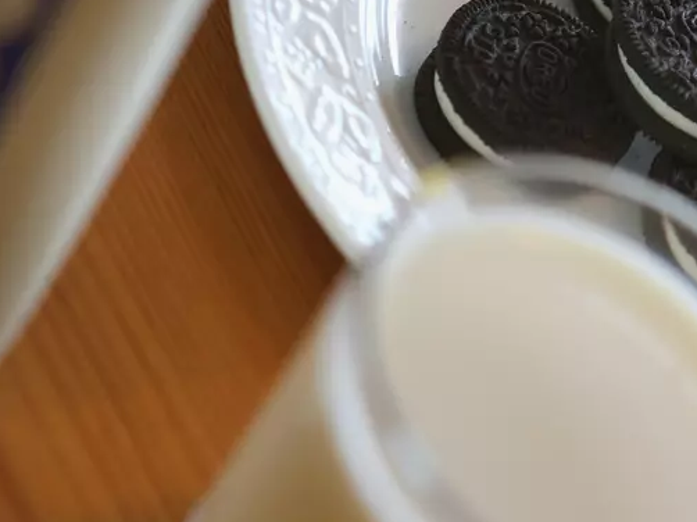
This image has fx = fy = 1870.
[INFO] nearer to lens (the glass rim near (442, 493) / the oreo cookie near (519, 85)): The glass rim
